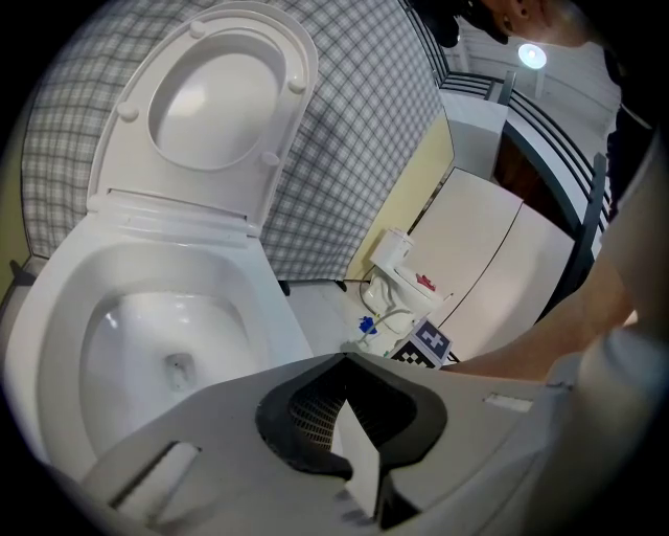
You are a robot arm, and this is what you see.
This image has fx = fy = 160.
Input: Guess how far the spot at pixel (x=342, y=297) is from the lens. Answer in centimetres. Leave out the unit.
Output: 123.9
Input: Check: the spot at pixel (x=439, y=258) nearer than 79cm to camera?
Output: No
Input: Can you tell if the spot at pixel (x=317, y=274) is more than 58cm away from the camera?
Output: Yes
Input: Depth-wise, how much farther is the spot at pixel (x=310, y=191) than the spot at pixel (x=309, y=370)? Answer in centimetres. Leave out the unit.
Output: 60.5
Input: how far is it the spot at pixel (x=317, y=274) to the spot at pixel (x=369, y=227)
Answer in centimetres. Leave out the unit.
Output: 51.8
